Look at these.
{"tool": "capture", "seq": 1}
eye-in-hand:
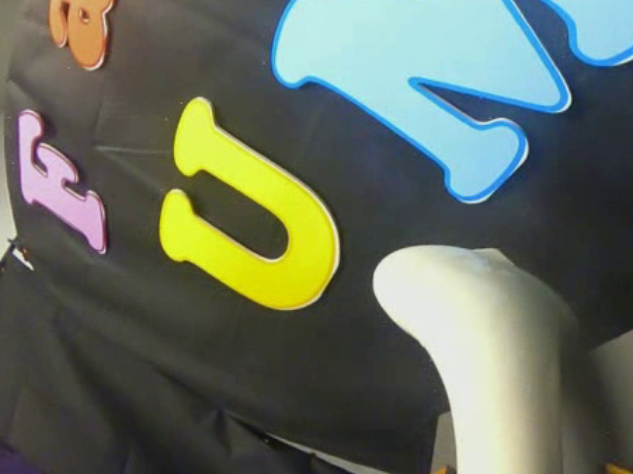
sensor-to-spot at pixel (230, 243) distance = 28 in
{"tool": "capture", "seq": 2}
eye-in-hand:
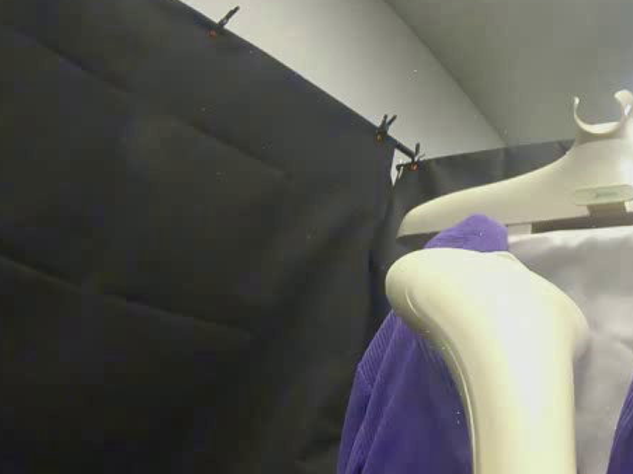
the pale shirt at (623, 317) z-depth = 9 in
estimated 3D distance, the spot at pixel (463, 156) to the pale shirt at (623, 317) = 41 in
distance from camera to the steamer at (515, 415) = 4 in
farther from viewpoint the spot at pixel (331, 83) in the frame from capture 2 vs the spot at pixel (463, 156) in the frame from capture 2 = the spot at pixel (331, 83) in the frame from capture 2
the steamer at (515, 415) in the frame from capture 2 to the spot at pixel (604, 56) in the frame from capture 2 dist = 109 in
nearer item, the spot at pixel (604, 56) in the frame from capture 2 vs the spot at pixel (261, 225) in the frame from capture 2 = the spot at pixel (261, 225) in the frame from capture 2
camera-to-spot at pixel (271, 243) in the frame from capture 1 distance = 26 in
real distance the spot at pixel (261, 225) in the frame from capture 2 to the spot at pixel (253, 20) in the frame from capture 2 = 47 in
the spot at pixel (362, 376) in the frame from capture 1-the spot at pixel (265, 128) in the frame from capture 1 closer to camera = the spot at pixel (265, 128) in the frame from capture 1
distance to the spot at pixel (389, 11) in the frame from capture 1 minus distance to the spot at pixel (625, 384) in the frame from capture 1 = 8 in
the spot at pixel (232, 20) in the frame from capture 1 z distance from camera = 18 in
